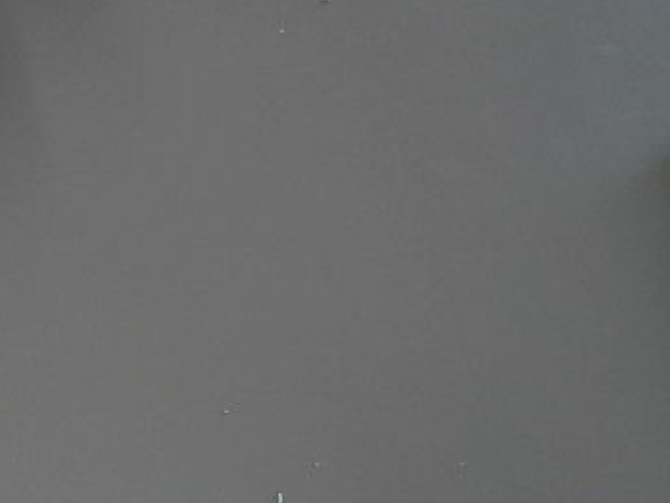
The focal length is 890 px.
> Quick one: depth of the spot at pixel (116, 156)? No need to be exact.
36 cm or so.
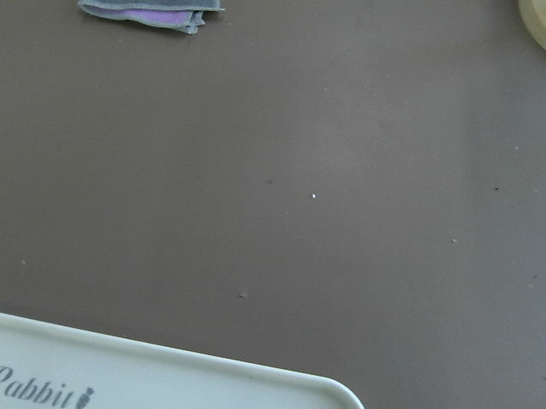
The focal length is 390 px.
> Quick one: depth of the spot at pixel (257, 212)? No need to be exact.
32 cm or so.
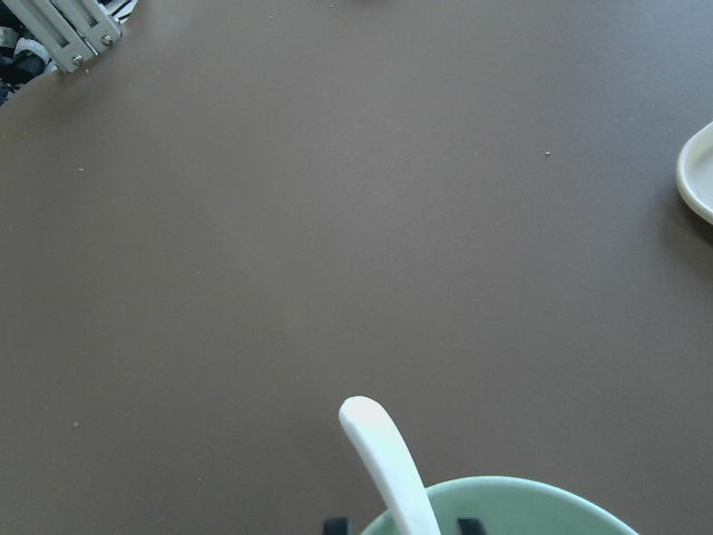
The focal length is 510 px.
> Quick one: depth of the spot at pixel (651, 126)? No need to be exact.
30 cm or so.
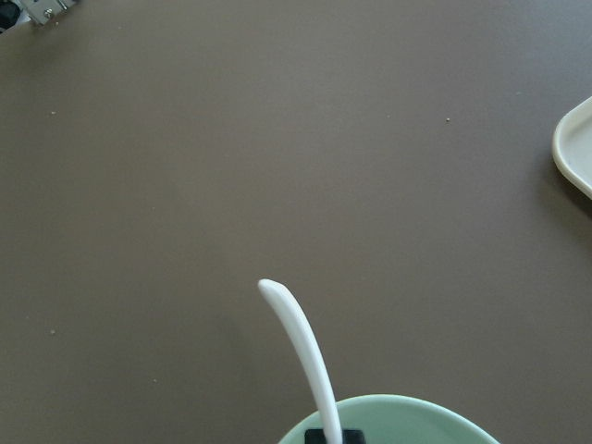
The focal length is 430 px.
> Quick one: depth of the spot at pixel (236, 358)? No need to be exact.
28 cm or so.
